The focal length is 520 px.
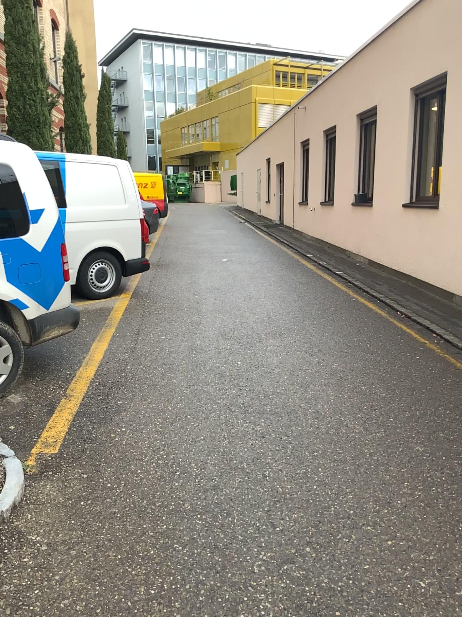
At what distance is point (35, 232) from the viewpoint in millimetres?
3881

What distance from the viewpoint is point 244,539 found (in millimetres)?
2321

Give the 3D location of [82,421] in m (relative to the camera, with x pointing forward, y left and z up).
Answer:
(3.42, 0.97, -0.74)

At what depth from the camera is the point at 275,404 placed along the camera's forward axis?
3.74m

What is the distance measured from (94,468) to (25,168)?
2.24 m

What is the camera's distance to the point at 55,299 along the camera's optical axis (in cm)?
402

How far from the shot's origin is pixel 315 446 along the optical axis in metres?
3.16

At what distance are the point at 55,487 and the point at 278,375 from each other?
6.93ft

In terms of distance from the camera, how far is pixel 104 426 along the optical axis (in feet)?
11.0

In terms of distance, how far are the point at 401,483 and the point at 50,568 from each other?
5.79 ft

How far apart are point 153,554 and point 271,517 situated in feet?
1.89

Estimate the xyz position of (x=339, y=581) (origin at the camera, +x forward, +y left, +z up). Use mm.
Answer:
(2091, -433, -1084)

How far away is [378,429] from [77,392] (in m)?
2.15

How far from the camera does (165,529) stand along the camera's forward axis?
238cm

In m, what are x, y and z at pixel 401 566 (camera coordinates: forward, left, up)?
(2.18, -0.70, -1.07)

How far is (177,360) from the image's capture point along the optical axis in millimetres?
4551

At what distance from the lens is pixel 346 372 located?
4420mm

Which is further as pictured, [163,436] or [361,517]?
[163,436]

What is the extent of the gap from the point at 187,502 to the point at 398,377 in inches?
95.2
